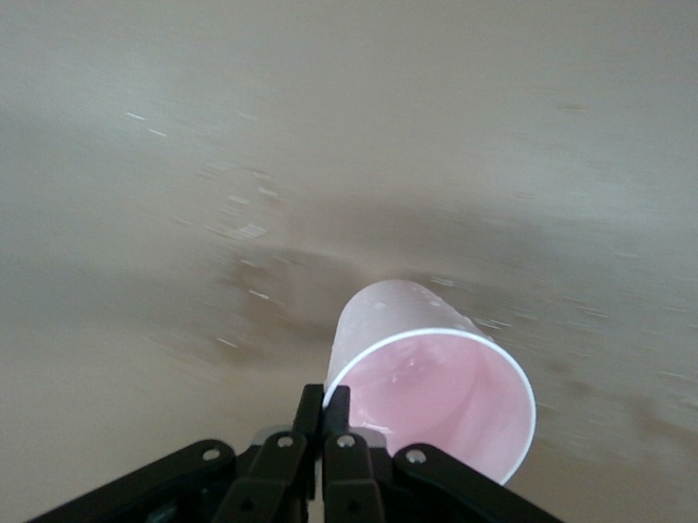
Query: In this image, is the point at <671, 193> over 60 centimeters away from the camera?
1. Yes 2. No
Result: 2.
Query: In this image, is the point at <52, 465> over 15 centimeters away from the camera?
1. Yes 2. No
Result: 1.
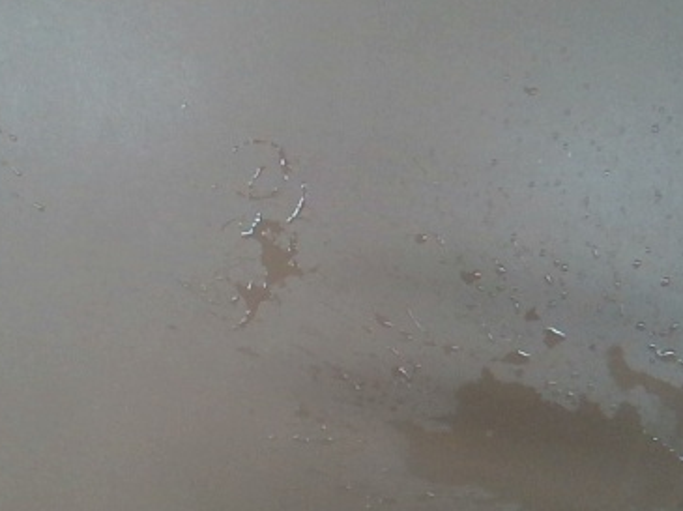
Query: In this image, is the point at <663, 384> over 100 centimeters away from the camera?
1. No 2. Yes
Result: 1.
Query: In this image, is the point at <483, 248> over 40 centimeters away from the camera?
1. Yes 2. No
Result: 1.
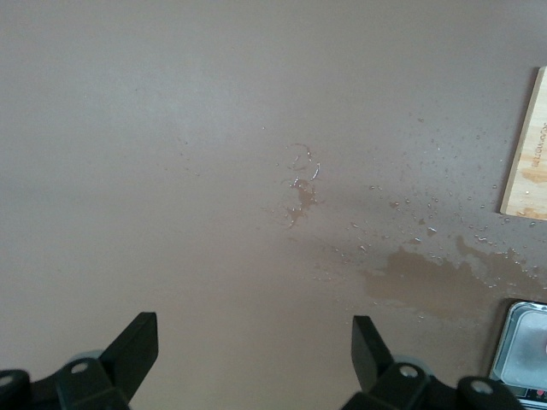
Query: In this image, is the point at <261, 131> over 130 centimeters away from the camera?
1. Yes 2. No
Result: 2.
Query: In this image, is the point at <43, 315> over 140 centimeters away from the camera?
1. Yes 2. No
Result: 2.
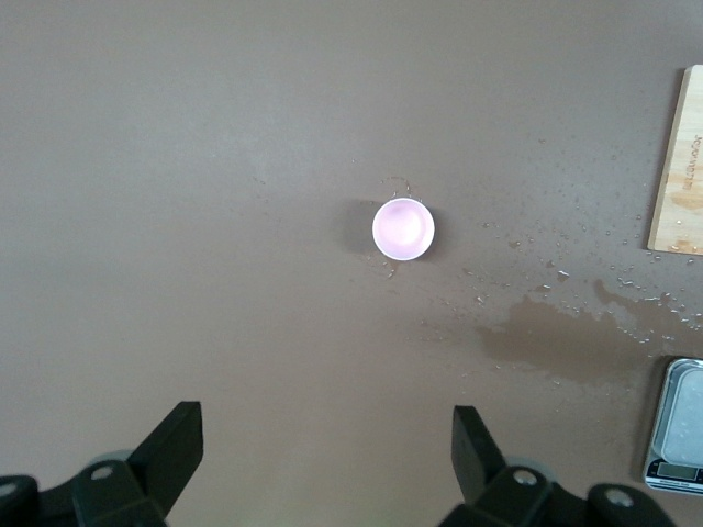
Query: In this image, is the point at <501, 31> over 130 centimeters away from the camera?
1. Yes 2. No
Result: 2.
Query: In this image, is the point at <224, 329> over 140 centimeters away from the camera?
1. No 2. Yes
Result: 1.
